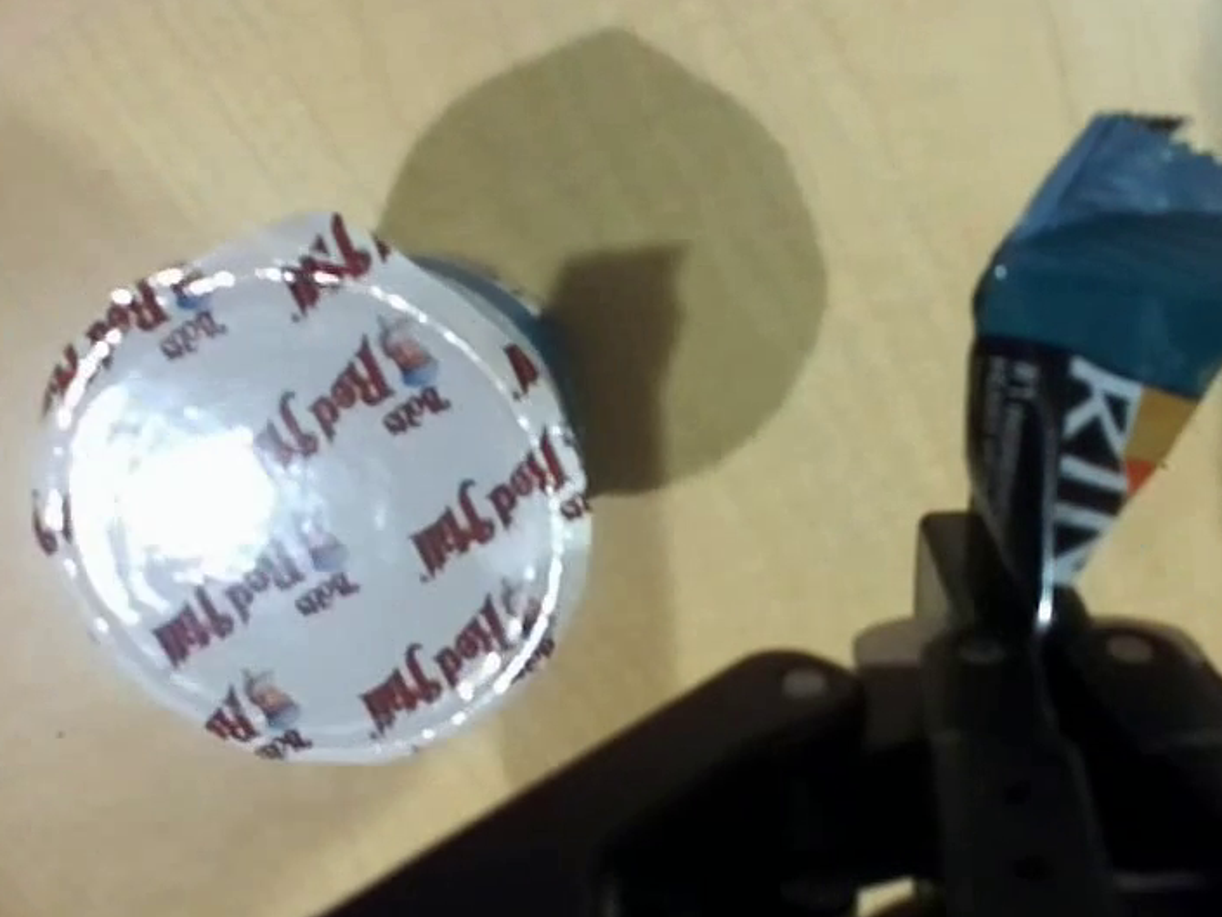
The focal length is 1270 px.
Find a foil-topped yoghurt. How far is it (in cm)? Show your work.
Location: (321, 500)
Edge pixels: (213, 252), (413, 749)
Size in the image = √((413 − 213)² + (749 − 252)²) = 536 px
Actual size ≈ 9.4 cm
Depth = focal length × actual size / size in the image = 1270 × 9.4 / 536 = 22.3 cm
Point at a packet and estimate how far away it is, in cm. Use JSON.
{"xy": [1134, 267], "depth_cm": 14.0}
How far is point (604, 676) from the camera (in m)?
0.322
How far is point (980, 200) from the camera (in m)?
0.284
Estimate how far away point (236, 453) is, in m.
0.219
